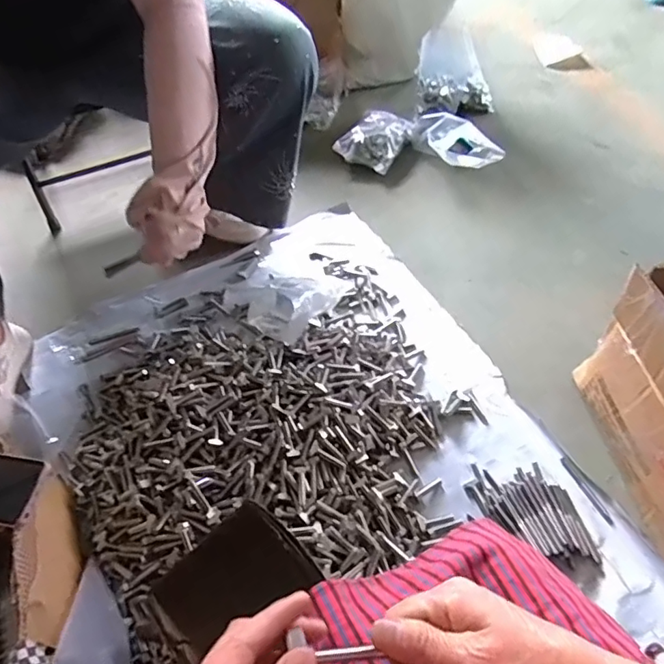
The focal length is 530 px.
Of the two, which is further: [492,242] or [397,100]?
[397,100]

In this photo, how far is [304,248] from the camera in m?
1.110

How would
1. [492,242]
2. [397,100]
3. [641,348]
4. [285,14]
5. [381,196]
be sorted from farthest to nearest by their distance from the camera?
[397,100] > [381,196] > [492,242] > [285,14] > [641,348]

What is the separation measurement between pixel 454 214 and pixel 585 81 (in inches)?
21.83

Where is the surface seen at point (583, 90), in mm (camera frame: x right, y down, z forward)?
(634, -608, 1337)

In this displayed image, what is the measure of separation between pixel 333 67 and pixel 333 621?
1339 millimetres

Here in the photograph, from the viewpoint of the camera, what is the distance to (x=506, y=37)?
1.559 meters

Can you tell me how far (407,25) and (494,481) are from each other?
1149 mm

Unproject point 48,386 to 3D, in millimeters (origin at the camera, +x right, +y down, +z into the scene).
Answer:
(-497, 95, 933)

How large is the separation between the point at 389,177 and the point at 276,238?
308mm

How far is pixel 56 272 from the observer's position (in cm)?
115.9

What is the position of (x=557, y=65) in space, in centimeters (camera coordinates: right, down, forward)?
(62.8, -74.1, 147.8)

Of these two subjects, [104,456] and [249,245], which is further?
[249,245]

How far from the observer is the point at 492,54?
1586mm

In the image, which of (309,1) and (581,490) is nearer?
(581,490)

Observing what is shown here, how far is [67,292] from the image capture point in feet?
3.813

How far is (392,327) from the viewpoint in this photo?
3.120 feet

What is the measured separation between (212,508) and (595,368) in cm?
58.4

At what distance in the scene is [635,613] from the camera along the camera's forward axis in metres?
0.654

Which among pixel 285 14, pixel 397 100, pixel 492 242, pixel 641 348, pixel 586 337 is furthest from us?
pixel 397 100

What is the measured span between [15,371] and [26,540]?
417 mm

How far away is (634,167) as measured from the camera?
3.959 feet

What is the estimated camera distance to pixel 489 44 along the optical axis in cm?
159.6
